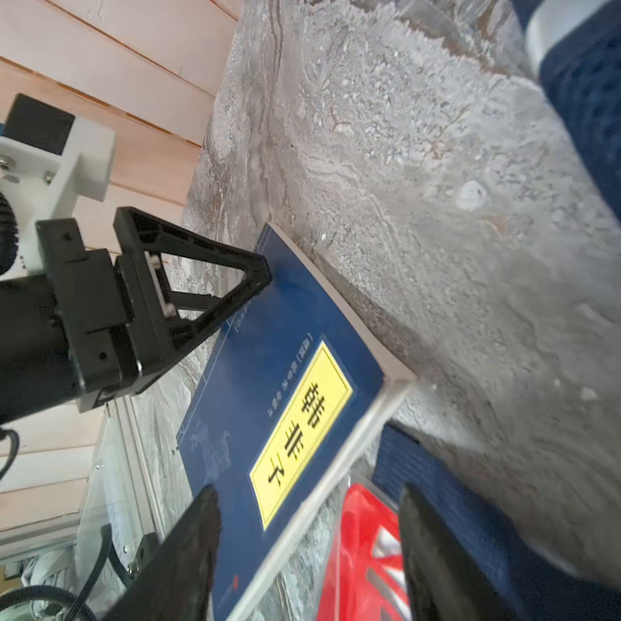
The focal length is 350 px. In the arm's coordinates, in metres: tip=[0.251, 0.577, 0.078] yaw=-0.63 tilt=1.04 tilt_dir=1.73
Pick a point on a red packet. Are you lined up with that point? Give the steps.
Red packet: pixel (364, 549)
Where the gripper would land if it went straight down: (419, 465)
Offset right in the picture ≈ -0.028 m
Offset up in the picture ≈ -0.035 m
Picture right, in the arm's axes = (cos(yaw), sin(yaw)) = (cos(-0.63), sin(-0.63)) = (0.808, -0.589)
Picture up, in the arm's axes = (-sin(yaw), cos(yaw)) = (0.589, 0.808)
Move = offset right × picture right + offset up × picture up = -0.028 × (0.808, -0.589) + (-0.035) × (0.589, 0.808) = (-0.043, -0.012) m
Target = tip + move = (0.251, 0.577) + (-0.043, -0.012) = (0.208, 0.565) m
Distance to move = √((-0.043)² + (-0.012)²) = 0.045 m
Lined up (within 0.02 m)? 0.045 ≥ 0.02, so no
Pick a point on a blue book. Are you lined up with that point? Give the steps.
Blue book: pixel (281, 344)
Where the gripper would land if it went straight down: (419, 465)
Offset right in the picture ≈ -0.073 m
Offset up in the picture ≈ 0.047 m
Picture right, in the arm's axes = (cos(yaw), sin(yaw)) = (cos(-0.63), sin(-0.63)) = (0.808, -0.589)
Picture up, in the arm's axes = (-sin(yaw), cos(yaw)) = (0.589, 0.808)
Move = offset right × picture right + offset up × picture up = -0.073 × (0.808, -0.589) + 0.047 × (0.589, 0.808) = (-0.031, 0.081) m
Target = tip + move = (0.251, 0.577) + (-0.031, 0.081) = (0.220, 0.658) m
Distance to move = √((-0.031)² + 0.081²) = 0.087 m
Lined up (within 0.02 m)? 0.087 ≥ 0.02, so no
